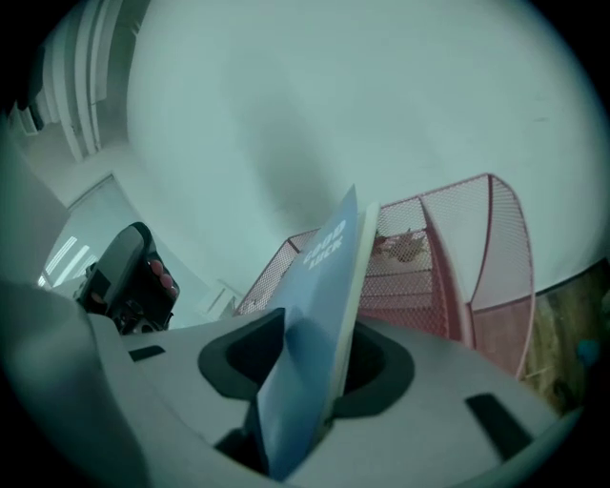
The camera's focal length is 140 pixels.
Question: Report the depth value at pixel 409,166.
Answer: about 29.9 cm

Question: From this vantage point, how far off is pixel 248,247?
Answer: about 68.6 cm

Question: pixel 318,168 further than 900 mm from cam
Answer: nope

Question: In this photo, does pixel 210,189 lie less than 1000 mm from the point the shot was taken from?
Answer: yep

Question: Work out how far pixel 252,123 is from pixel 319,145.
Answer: about 22.6 cm

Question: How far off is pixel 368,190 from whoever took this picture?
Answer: about 37.3 cm

